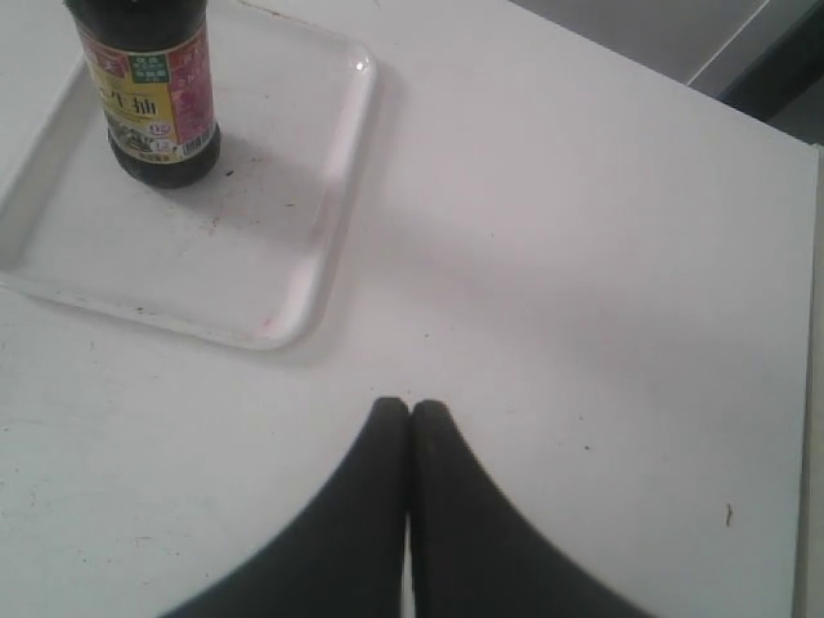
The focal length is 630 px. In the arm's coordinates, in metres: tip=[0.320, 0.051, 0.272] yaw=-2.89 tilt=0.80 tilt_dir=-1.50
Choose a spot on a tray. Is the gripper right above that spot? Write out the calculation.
Tray: pixel (278, 245)
Spot straight below the gripper: (310, 529)
Error right in the image: about -0.036 m
Error up in the image: about 0.178 m
Image right, in the arm's axes = (cos(yaw), sin(yaw)) = (cos(-2.89), sin(-2.89)) = (-0.969, -0.249)
Image up, in the arm's axes = (-sin(yaw), cos(yaw)) = (0.249, -0.969)
Move = error right * image right + error up * image up = -0.036 * (-0.969, -0.249) + 0.178 * (0.249, -0.969) = (0.079, -0.164) m
New position = tip + move = (0.320, 0.051) + (0.079, -0.164) = (0.399, -0.113) m
Length of the move = sqrt(0.079^2 + (-0.164)^2) = 0.182 m
Lined up (within 0.02 m)? 0.182 >= 0.02, so no
